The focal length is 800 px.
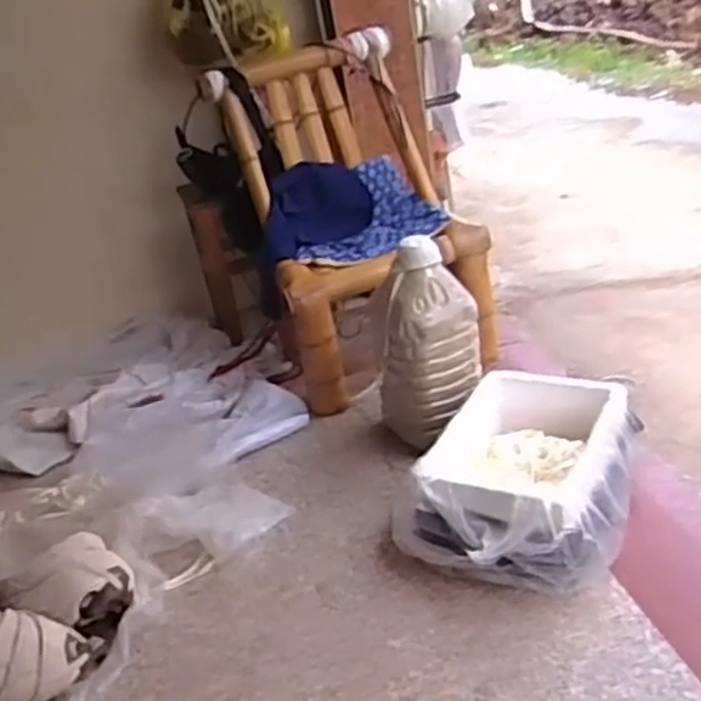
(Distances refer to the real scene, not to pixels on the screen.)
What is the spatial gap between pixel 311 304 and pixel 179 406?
0.41 m

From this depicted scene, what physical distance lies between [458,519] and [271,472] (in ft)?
1.65

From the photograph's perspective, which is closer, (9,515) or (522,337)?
(9,515)

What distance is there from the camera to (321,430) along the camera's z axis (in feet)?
5.56

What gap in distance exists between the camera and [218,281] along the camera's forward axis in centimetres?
204.7

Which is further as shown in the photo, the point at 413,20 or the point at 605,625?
the point at 413,20

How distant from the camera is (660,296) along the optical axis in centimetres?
213.3

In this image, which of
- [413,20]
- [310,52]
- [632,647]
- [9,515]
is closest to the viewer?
[632,647]

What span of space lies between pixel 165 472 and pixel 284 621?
50.3 cm

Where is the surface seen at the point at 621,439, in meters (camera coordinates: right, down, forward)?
(0.441, 0.146, 1.310)

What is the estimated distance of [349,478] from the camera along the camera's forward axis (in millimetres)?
1529

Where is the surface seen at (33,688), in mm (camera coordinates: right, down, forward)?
(-456, 487, 1113)

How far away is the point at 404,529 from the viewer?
1.30 metres

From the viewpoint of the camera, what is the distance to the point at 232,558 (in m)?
1.35

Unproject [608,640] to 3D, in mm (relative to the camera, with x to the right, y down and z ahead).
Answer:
(358, 403, 1097)

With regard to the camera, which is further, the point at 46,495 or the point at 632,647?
the point at 46,495

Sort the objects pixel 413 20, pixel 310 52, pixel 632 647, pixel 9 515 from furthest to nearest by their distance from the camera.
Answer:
1. pixel 413 20
2. pixel 310 52
3. pixel 9 515
4. pixel 632 647

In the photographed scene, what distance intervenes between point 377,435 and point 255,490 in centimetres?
28.4

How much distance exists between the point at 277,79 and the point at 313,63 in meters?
0.09

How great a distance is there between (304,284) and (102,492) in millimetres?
583

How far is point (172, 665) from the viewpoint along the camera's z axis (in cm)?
117.5

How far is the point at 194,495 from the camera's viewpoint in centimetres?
151.1

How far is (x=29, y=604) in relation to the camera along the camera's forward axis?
4.104ft
